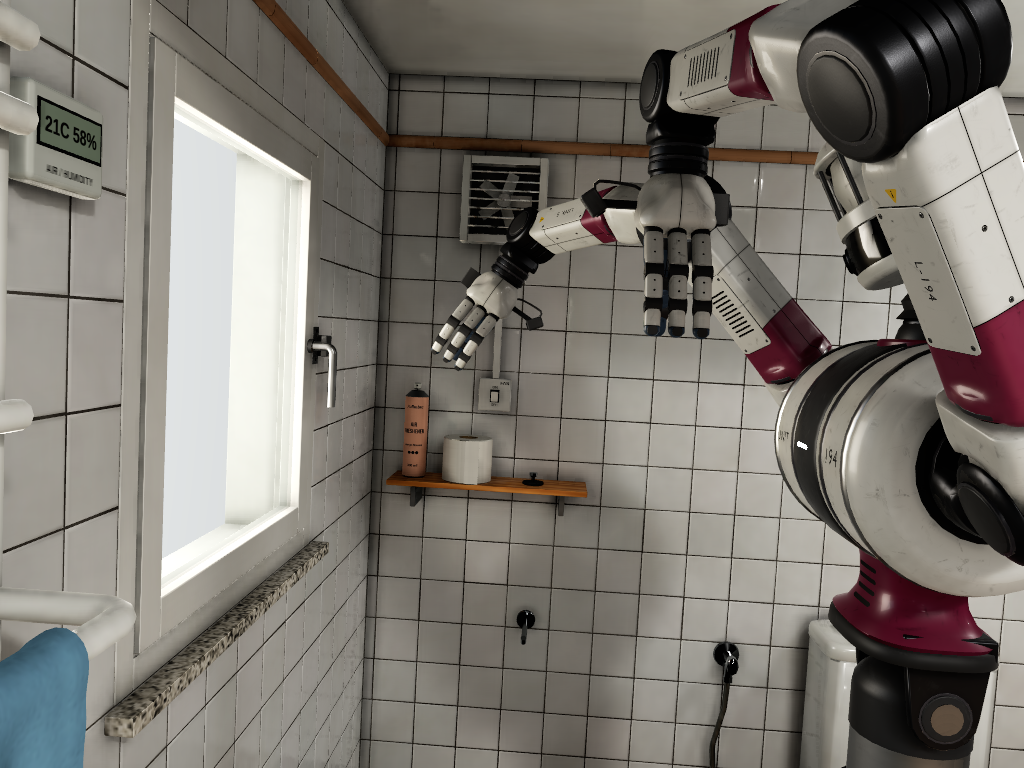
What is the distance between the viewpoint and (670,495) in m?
1.89

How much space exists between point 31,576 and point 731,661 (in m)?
1.53

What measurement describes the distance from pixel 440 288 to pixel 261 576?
0.87 m

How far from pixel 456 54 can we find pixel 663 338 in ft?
2.50

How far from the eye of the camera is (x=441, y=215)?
188.2cm

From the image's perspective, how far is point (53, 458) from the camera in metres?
0.69

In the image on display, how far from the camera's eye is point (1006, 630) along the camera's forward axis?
1.87 meters

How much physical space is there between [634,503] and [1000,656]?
0.90 meters

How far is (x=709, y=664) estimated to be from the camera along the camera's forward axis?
6.263 feet

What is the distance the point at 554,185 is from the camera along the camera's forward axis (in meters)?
1.86

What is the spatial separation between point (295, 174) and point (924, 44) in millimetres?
990

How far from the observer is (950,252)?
1.742 feet

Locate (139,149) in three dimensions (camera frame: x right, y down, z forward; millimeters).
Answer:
(-362, -228, 798)

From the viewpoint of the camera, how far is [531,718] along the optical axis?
1.94 meters

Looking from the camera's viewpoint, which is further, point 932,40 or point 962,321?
point 962,321

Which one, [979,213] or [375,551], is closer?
[979,213]

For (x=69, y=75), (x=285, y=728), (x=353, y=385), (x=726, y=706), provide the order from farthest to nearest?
1. (x=726, y=706)
2. (x=353, y=385)
3. (x=285, y=728)
4. (x=69, y=75)

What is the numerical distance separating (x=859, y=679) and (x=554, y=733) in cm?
120.0

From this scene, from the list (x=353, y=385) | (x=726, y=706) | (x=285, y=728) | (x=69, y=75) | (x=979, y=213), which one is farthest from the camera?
(x=726, y=706)

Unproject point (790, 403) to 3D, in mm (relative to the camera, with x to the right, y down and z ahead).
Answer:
(328, 23, 968)

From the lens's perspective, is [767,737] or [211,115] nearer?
[211,115]

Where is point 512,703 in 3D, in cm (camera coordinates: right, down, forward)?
(0.1, 75.5, 194.0)

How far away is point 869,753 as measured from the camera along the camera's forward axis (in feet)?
2.84
